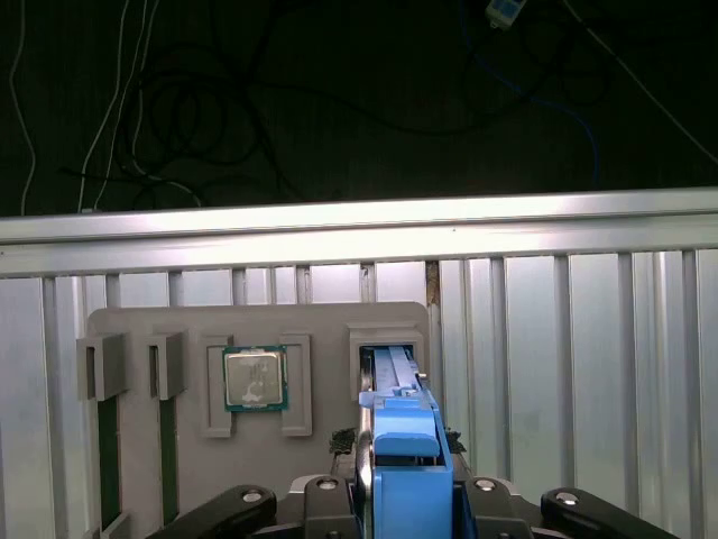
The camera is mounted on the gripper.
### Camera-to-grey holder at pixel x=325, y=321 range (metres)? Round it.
0.27 m

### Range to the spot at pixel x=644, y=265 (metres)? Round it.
0.27 m

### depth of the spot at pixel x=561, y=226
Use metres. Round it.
0.27 m

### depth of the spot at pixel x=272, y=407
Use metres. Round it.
0.26 m

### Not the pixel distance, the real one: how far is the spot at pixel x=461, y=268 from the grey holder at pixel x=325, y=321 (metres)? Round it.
0.09 m

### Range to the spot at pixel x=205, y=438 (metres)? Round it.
0.27 m

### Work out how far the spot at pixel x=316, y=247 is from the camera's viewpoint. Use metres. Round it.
0.27 m

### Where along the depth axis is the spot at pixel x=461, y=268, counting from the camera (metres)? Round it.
0.27 m

